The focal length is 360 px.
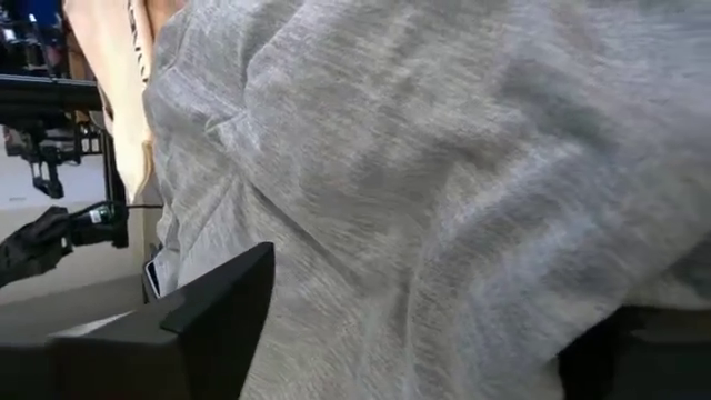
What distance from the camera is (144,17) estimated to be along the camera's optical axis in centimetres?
27.2

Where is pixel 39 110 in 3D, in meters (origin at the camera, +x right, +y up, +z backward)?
(-0.444, 0.127, -0.507)

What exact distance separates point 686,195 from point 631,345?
2.7cm

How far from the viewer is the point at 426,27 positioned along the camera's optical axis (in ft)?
0.298

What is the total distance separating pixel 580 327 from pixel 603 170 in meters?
0.030

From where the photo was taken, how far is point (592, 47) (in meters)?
0.068

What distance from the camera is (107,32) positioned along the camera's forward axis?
34.2 cm

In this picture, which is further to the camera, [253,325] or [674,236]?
[253,325]

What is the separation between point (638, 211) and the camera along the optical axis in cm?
6.4

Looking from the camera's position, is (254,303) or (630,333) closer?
(630,333)

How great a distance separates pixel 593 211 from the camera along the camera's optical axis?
0.068 m

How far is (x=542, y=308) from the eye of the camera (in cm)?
7.7

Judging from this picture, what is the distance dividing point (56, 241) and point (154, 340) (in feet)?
2.350

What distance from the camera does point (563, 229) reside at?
0.234 feet

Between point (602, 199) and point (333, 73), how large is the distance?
79 millimetres

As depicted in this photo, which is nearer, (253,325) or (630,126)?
(630,126)

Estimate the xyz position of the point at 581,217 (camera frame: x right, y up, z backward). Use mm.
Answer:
(44, -3, -69)

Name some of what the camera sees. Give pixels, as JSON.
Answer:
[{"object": "grey cloth", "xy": [444, 189]}]
